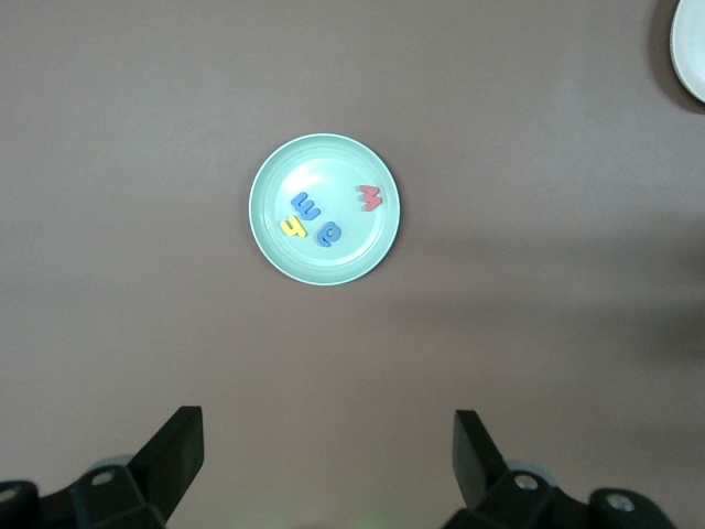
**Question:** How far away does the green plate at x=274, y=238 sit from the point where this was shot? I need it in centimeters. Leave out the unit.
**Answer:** 58.3

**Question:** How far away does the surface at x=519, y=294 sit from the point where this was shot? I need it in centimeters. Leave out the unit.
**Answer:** 61.1

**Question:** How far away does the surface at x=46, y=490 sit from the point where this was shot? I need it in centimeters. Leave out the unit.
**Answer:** 66.6

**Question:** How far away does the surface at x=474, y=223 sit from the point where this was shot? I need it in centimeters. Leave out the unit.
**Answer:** 59.2

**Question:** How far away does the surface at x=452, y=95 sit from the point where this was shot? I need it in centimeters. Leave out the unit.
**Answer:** 56.0

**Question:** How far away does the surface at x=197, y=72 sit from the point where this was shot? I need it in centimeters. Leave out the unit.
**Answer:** 55.4

